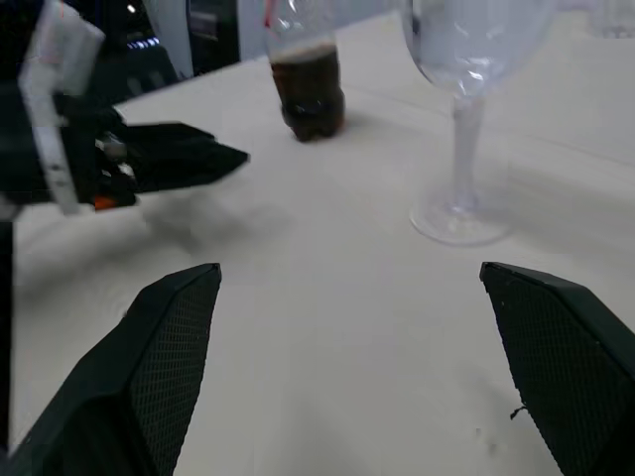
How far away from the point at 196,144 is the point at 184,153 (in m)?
0.012

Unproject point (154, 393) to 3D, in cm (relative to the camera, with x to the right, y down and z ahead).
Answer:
(-2.6, 2.4, 6.3)

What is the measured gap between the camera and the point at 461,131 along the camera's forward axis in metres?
0.209

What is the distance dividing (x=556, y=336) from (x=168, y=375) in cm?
7.1

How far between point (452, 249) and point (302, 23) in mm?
227

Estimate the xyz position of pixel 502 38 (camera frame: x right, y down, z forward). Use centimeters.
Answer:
(8.2, -9.0, 16.9)

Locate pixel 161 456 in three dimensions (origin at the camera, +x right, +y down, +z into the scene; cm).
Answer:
(-2.6, 3.6, 6.6)

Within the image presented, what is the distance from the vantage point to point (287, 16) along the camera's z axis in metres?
0.320

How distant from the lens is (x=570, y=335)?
0.069 meters

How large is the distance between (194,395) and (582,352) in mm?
74

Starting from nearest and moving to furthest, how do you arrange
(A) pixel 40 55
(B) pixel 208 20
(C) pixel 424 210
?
1. (A) pixel 40 55
2. (C) pixel 424 210
3. (B) pixel 208 20

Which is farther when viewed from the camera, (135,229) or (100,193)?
(135,229)

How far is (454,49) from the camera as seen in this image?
175mm

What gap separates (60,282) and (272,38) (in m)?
0.254

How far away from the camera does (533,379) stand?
0.080 m

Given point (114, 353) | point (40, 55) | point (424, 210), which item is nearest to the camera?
point (114, 353)

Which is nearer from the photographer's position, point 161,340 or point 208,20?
point 161,340

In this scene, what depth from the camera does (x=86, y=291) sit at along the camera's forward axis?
0.267m

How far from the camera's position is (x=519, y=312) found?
0.283ft

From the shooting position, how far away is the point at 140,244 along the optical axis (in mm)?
298

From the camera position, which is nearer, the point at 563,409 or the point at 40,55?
the point at 563,409

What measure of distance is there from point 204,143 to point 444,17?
16.0 cm

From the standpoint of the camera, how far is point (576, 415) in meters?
0.067
